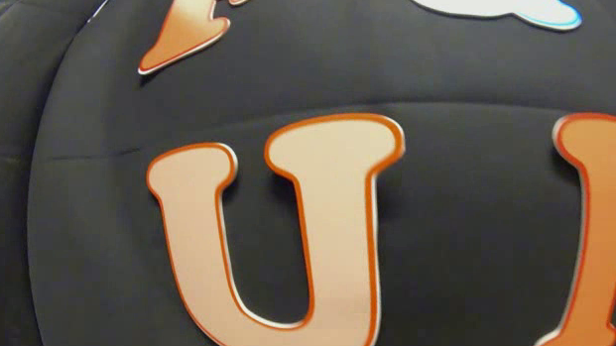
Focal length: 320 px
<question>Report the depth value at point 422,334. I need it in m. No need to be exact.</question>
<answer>0.26 meters.</answer>
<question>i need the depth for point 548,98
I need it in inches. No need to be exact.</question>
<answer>10 inches.</answer>
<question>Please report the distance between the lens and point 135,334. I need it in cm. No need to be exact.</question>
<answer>37 centimeters.</answer>
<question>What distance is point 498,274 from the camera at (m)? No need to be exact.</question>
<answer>0.24 meters.</answer>
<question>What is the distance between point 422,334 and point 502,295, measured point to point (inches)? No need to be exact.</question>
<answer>4 inches.</answer>
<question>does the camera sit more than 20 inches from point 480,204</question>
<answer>No.</answer>
